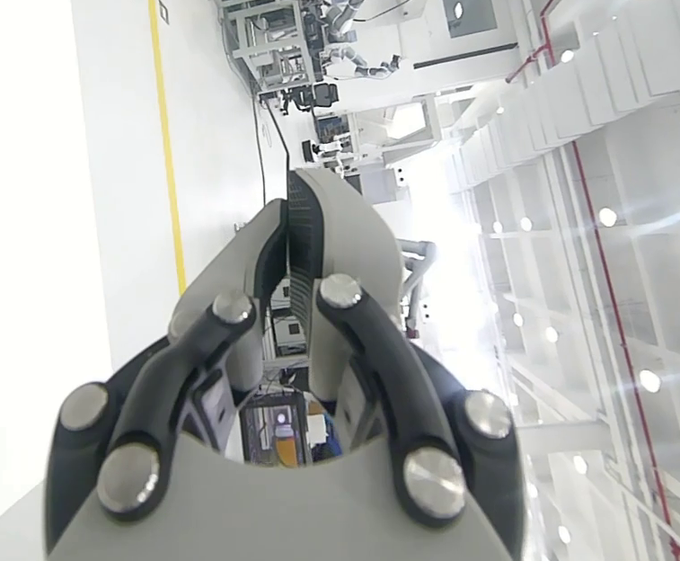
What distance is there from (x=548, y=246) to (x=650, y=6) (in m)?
3.243

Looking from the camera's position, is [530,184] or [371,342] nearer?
[371,342]

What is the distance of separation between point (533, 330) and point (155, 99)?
20.828ft

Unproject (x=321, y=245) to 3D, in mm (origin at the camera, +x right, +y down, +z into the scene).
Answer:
(-5, -9, 97)

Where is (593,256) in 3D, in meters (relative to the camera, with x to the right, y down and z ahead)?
(2.966, -0.373, 5.280)

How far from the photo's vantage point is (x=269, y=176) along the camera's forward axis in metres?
4.760

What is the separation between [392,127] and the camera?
19.989ft

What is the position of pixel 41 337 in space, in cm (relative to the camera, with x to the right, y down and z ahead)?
(-31.6, 6.0, 40.5)

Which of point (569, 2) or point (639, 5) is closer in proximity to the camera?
point (639, 5)

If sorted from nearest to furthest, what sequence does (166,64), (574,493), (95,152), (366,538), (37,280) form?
(366,538), (37,280), (95,152), (166,64), (574,493)

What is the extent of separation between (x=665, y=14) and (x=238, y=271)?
15.446 feet

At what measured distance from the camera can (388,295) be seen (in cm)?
9.5

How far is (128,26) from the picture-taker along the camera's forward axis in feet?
5.878

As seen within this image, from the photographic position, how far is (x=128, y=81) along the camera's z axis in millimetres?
1779

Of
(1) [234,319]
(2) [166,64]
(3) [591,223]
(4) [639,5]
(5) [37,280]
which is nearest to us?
(1) [234,319]

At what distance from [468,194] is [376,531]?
7006mm

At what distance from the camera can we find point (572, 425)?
19.898 ft

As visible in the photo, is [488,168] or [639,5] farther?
[488,168]

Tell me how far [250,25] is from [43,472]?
13.640 feet

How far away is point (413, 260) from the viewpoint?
3.846 m

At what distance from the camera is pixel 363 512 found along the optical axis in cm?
6.5

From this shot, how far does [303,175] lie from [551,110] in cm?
559.8

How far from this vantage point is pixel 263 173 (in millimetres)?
4472
